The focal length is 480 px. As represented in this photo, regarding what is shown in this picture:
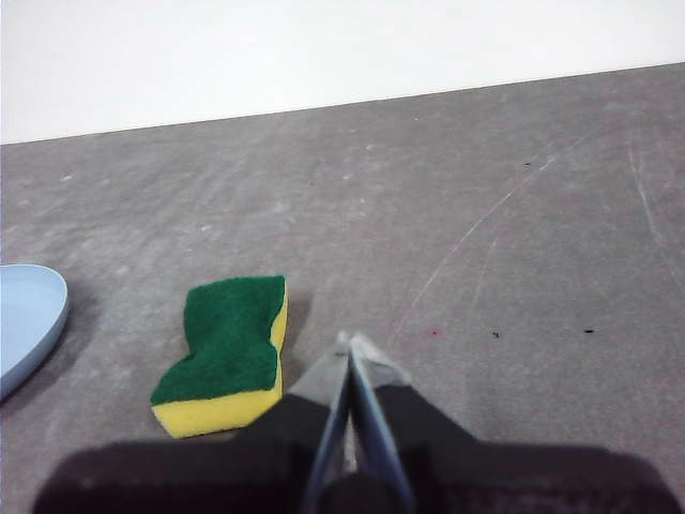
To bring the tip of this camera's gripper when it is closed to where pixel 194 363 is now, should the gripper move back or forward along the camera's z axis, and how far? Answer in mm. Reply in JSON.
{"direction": "forward", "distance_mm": 140}

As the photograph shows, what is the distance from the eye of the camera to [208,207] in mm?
523

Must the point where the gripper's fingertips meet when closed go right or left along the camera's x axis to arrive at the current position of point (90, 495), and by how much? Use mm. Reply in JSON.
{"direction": "left", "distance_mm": 28}

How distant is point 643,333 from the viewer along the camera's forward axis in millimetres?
282

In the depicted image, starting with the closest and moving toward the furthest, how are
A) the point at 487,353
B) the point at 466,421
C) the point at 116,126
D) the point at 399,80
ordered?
the point at 466,421 → the point at 487,353 → the point at 399,80 → the point at 116,126

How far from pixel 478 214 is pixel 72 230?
0.425m

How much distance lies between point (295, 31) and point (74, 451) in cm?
63.6

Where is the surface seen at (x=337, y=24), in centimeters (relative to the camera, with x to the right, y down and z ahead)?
(-2.0, -34.0, 71.1)

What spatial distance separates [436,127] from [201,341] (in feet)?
1.435

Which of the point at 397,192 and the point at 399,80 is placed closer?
the point at 397,192

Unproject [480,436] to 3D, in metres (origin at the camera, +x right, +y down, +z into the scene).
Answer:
(0.065, 0.091, 0.244)

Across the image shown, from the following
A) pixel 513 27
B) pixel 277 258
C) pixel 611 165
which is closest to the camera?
pixel 277 258

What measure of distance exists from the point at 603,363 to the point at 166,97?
2.509ft

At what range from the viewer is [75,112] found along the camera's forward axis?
0.834m

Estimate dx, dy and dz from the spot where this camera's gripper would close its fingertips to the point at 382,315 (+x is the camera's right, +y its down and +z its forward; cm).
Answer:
(2.2, 1.5, 19.9)

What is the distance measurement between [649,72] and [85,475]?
0.815 m

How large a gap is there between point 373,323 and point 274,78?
56.2cm

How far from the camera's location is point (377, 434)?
0.293ft

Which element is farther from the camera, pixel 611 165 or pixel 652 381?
pixel 611 165

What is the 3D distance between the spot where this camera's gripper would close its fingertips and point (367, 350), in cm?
1.6

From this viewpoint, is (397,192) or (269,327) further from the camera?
(397,192)

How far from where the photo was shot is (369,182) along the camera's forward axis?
51.3 cm

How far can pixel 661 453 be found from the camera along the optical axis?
222mm

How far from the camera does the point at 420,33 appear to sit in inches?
27.76

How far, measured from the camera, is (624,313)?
29.9cm

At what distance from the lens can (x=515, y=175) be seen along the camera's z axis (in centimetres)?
47.5

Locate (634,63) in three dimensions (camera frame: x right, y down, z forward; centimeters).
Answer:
(40.8, -27.7, 69.7)
